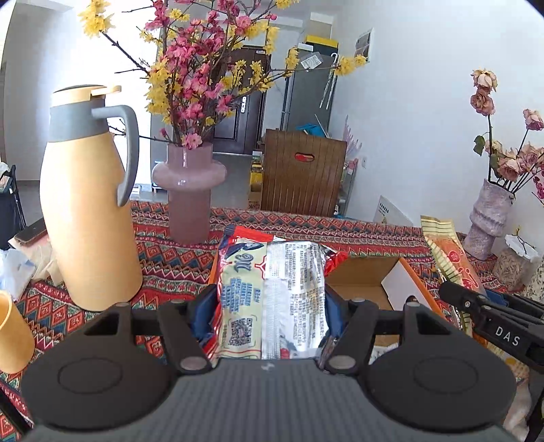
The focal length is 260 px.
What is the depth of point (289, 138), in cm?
115.5
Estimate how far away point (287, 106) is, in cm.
278.2
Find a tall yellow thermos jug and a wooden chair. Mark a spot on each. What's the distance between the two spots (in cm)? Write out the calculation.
Tall yellow thermos jug: pixel (85, 204), depth: about 24.6 cm
Wooden chair: pixel (303, 173), depth: about 119.5 cm
Offset across the image: about 44.7 cm
Depth offset = 119.5 - 24.6 = 94.9 cm
Straight-line distance = sqrt(offset across the image^2 + depth offset^2) = sqrt(44.7^2 + 94.9^2) = 104.9 cm
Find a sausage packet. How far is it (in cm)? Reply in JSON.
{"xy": [452, 258], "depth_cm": 18.4}
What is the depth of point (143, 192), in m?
2.596
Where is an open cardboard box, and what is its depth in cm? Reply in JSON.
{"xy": [371, 275], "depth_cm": 43.7}
